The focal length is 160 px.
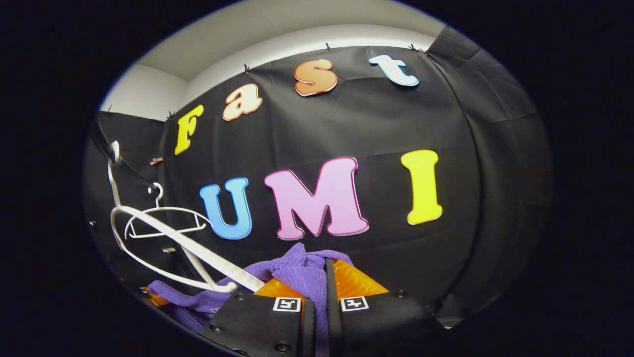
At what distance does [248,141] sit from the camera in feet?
1.928

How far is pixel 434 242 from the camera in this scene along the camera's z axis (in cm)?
43.6

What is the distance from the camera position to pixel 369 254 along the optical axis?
480 mm

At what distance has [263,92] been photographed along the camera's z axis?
0.597 m

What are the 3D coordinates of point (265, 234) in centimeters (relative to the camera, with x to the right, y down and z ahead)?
(-20.3, 22.9, 55.9)

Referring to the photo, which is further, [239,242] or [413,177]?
[239,242]

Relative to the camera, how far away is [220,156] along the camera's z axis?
2.005 ft

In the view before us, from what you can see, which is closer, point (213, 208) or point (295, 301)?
point (295, 301)

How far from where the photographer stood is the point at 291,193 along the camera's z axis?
53.6 centimetres

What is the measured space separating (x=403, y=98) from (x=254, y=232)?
2.830 ft

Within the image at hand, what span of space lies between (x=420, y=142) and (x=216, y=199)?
2.866 ft

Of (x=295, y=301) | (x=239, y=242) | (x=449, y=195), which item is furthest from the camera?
(x=239, y=242)

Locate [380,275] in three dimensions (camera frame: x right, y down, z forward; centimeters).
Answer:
(23.6, 39.9, 46.5)

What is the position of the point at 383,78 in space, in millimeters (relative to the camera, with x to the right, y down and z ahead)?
(284, -514, 505)

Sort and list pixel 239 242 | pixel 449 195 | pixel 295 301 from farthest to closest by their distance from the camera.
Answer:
pixel 239 242 > pixel 449 195 > pixel 295 301

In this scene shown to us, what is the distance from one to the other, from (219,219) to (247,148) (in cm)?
38.9

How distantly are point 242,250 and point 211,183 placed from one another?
1.226 feet

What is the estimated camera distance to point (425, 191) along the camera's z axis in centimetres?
45.3

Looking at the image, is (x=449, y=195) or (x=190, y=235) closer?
(x=449, y=195)

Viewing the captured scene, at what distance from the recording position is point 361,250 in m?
0.486

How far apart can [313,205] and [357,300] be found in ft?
1.509

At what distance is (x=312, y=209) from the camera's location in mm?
519

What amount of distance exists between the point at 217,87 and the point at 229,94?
19.9cm
